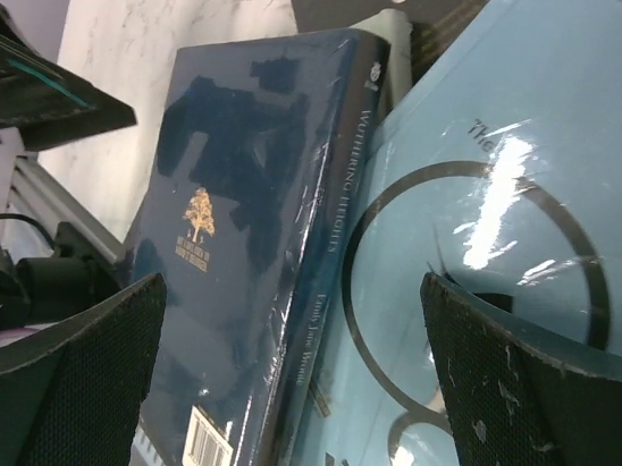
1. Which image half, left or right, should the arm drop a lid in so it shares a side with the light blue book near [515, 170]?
Right.
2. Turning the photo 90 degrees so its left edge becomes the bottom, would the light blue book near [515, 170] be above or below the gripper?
Above.
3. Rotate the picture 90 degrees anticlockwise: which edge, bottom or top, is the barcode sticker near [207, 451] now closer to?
Bottom.
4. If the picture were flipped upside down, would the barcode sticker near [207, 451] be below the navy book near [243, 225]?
No.
